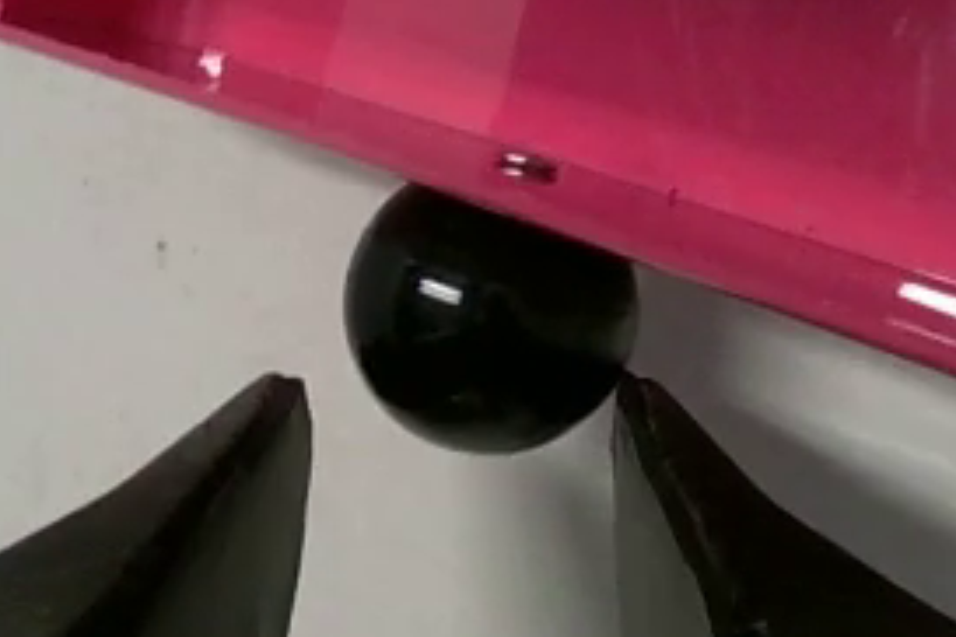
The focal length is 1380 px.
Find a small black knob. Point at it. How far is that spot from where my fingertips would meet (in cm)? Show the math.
Where the fingertips would meet: at (457, 415), depth ≈ 14.9 cm
Small black knob: at (495, 327), depth ≈ 13.5 cm
Ahead = object depth - fingertip depth = 13.5 - 14.9 = -1.4 cm
Right of the fingertips ≈ 0.4 cm
Down from the fingertips ≈ -1.0 cm
Total distance = sqrt(ahead^2 + right^2 + down^2) = sqrt((-1.4)^2 + 0.4^2 + (-1.0)^2) = 1.8 cm
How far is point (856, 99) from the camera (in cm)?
15.0
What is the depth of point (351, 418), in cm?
20.2
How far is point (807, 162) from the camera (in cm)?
15.4
